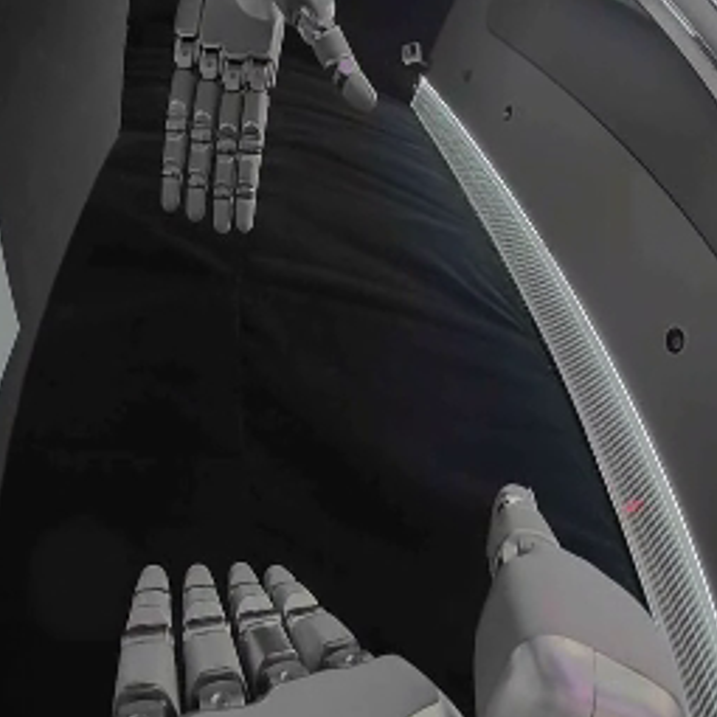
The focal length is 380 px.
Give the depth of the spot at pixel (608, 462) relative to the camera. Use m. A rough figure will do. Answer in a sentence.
The spot at pixel (608, 462) sits about 1.21 meters away.
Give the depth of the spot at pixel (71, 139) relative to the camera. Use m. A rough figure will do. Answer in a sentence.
The spot at pixel (71, 139) sits about 0.42 meters away.
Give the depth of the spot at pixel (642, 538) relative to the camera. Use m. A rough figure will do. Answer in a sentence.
The spot at pixel (642, 538) sits about 1.01 meters away.
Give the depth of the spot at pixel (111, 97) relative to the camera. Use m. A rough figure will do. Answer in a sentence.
The spot at pixel (111, 97) sits about 0.56 meters away.
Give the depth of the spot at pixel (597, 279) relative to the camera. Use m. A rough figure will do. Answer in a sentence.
The spot at pixel (597, 279) sits about 1.36 meters away.
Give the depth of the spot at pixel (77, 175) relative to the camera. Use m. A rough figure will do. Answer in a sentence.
The spot at pixel (77, 175) sits about 0.47 meters away.
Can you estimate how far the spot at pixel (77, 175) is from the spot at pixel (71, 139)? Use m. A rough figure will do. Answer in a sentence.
It comes to 0.06 meters.
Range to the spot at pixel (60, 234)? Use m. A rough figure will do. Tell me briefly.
About 0.44 meters from the camera.
